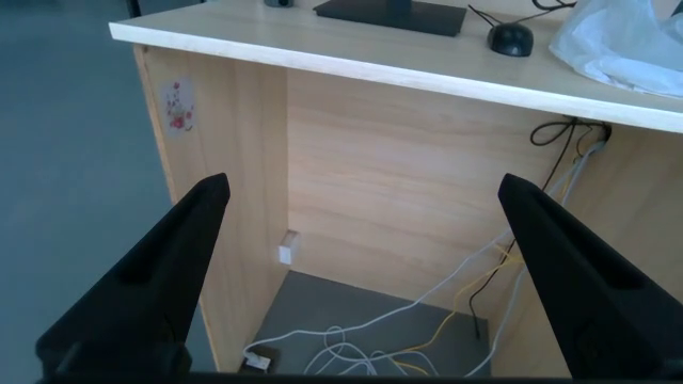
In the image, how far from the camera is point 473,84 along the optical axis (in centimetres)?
35.1

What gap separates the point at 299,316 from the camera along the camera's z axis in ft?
3.591

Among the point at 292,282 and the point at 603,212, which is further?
the point at 292,282

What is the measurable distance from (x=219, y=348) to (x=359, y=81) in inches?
28.70

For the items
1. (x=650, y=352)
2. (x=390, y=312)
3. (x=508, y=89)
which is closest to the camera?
(x=650, y=352)

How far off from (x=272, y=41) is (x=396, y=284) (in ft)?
2.961

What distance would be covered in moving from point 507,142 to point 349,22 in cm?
49.6

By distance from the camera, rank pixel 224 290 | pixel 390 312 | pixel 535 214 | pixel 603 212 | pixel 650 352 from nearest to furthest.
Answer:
1. pixel 650 352
2. pixel 535 214
3. pixel 603 212
4. pixel 224 290
5. pixel 390 312

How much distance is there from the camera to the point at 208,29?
43.3cm

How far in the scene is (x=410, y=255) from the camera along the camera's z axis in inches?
41.41

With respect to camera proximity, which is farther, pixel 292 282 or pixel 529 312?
pixel 292 282

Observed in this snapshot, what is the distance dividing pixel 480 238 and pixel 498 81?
2.266 feet

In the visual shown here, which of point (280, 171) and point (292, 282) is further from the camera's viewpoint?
point (292, 282)

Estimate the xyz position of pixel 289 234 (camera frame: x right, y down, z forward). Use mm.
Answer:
(-151, 107, 1105)

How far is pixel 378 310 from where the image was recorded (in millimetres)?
1118

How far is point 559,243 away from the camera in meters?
0.095

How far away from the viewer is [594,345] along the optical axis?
81mm

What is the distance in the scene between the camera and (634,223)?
22.81 inches

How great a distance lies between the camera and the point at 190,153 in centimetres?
62.1

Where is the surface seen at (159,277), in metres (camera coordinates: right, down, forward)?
(-0.042, 0.018, 0.082)

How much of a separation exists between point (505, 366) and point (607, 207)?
52.2cm

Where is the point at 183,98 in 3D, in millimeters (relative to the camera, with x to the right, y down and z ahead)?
(-250, -165, 562)

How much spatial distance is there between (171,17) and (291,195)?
61.2cm
